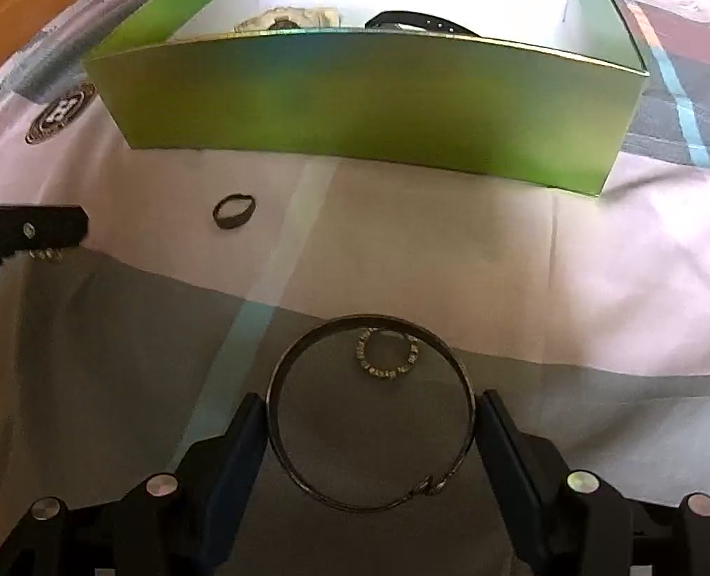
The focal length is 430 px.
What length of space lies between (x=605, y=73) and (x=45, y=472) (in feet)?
0.916

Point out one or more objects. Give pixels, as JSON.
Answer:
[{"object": "large thin bangle", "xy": [371, 412]}, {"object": "small studded ring", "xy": [388, 354]}]

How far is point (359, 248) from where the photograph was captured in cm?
17.9

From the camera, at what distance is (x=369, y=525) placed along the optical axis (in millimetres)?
125

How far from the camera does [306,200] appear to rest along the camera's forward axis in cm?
19.6

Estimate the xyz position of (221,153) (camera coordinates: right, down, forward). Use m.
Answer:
(-0.074, -0.074, 0.222)

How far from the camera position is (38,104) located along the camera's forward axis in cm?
31.4

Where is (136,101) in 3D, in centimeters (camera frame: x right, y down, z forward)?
(-12.1, -10.3, 20.0)

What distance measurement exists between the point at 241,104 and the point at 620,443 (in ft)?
0.710

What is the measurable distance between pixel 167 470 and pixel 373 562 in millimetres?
82

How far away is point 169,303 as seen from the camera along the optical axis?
177 mm

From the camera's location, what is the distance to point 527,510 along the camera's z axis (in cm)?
7.1

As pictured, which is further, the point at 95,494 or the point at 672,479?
the point at 95,494

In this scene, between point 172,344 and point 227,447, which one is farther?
point 172,344

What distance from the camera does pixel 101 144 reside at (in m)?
0.249

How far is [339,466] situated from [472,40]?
0.514ft

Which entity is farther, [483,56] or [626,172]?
[626,172]

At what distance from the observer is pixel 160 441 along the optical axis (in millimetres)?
146
